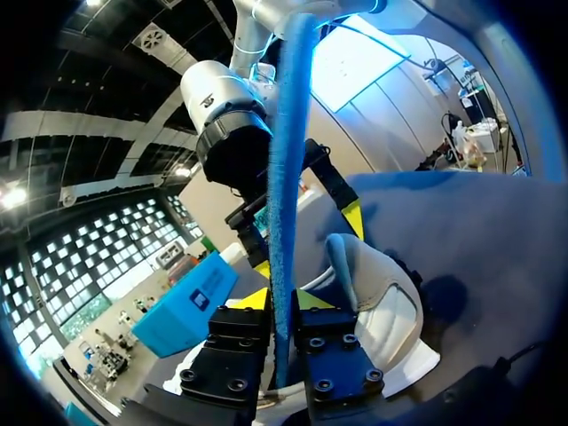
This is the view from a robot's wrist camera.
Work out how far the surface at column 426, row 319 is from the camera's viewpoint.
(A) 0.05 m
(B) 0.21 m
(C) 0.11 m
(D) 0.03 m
(C) 0.11 m
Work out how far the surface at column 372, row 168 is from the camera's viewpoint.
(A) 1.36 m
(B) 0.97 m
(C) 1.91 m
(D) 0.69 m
(C) 1.91 m
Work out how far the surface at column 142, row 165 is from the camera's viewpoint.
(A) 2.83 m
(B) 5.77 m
(B) 5.77 m
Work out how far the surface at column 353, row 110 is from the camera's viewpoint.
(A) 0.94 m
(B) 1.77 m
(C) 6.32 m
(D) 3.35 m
(B) 1.77 m
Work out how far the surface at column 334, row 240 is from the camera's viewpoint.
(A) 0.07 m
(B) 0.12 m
(B) 0.12 m
